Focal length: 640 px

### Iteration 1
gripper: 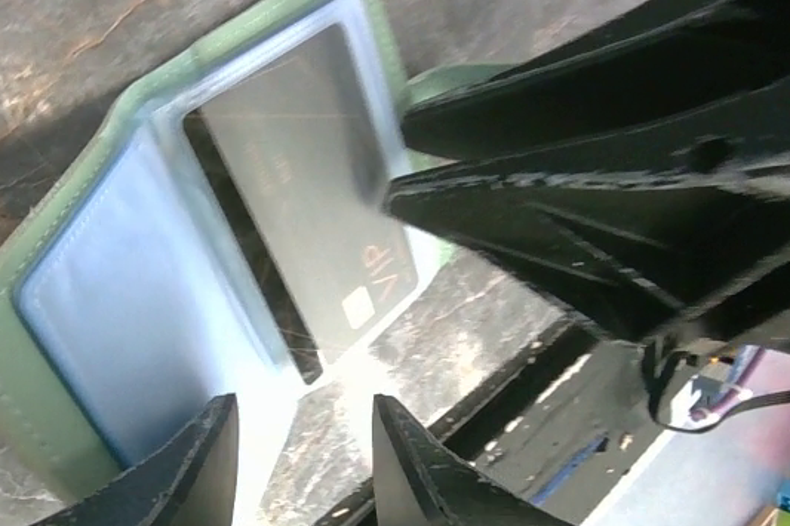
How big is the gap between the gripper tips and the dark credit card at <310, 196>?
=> 5.9 centimetres

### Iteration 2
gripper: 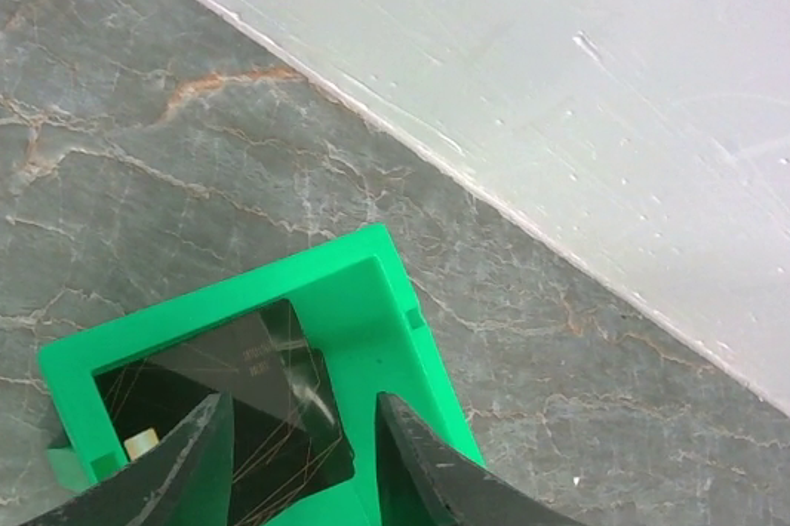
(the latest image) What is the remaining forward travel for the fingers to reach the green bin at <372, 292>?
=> 7.0 centimetres
